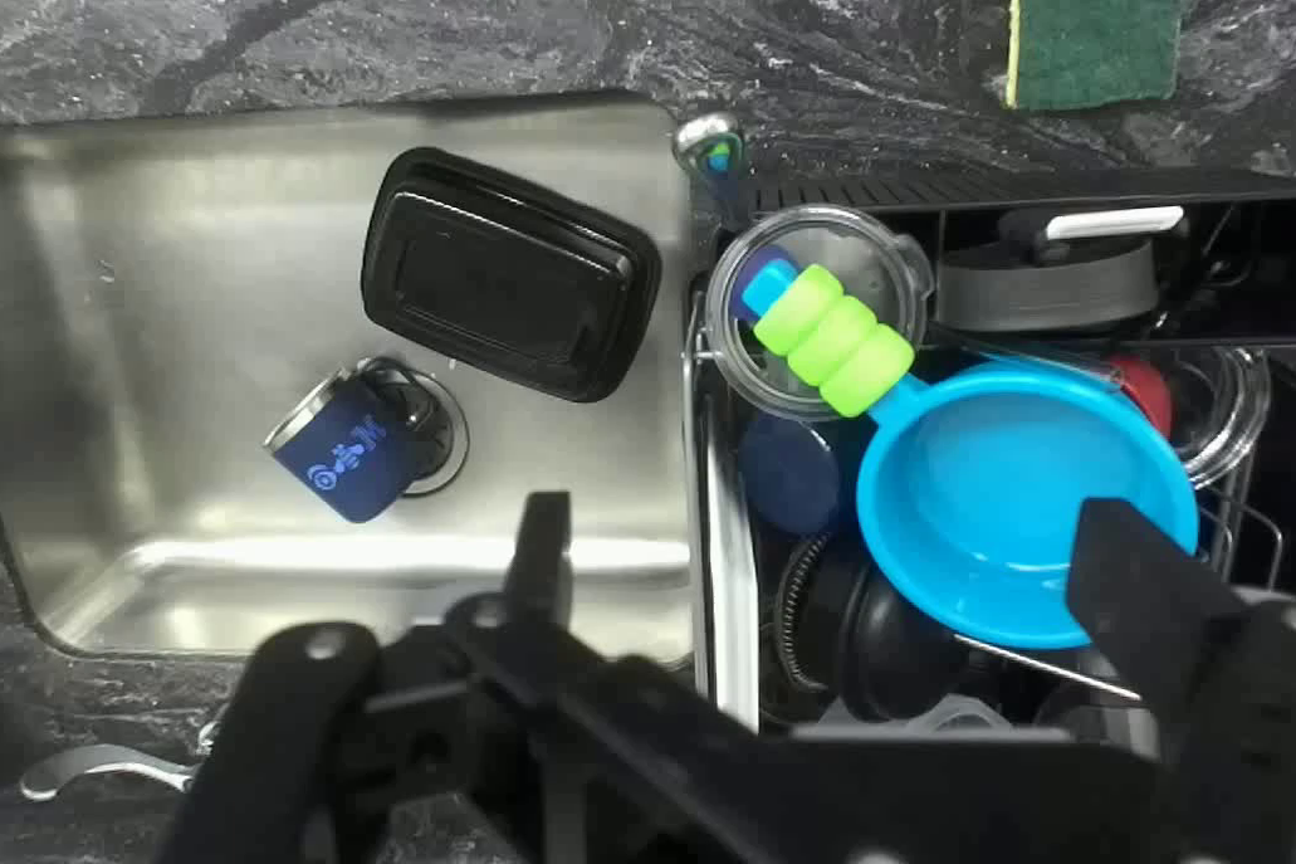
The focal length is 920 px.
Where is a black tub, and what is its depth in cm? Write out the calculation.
Location: (502, 283)
Edges: (370, 222), (645, 330)
Size in pixels = sqrt((645 - 370)**2 + (330 - 222)**2) = 295 px
True size ~ 21.4 cm
Depth = focal length * true size / size in pixels = 920 * 21.4 / 295 = 66.7 cm
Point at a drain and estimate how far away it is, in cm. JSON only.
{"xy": [455, 457], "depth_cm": 78.8}
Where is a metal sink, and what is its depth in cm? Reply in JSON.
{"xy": [167, 298], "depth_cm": 74.8}
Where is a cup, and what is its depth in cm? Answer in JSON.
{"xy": [346, 457], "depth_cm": 70.9}
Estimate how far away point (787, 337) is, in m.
0.361
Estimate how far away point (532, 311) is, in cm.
67.8
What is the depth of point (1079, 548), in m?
0.160
